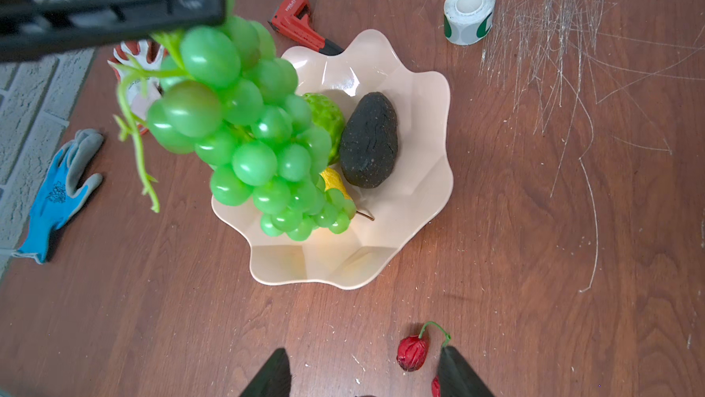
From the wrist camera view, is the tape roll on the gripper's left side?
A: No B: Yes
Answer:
A
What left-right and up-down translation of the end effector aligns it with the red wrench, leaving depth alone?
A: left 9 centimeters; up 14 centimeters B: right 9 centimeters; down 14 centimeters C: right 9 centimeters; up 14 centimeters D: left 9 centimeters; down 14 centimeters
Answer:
A
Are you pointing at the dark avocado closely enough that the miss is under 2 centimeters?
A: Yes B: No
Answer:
B
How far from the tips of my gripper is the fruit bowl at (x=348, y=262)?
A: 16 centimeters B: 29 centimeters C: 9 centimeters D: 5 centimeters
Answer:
A
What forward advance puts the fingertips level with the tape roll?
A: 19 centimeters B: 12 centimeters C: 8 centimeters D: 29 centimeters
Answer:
D
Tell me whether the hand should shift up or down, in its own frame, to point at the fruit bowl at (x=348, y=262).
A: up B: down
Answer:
B
